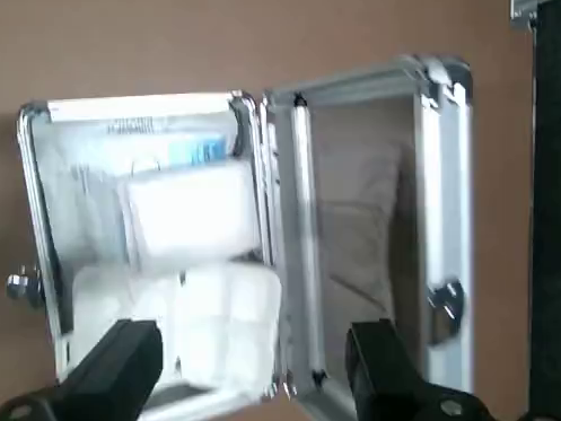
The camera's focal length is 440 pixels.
Of the medical kit lid at [446, 246] and the open medical kit at [45, 222], the camera is farther from the open medical kit.
A straight line from the medicine box at [193, 216] to the triangular bandage at [226, 322] would be 8.9 centimetres long.
Relative to the camera, the triangular bandage at [226, 322] sits at a depth of 34.8 centimetres.
The z-distance from the camera to the medicine box at [193, 216] is 32.6 centimetres.
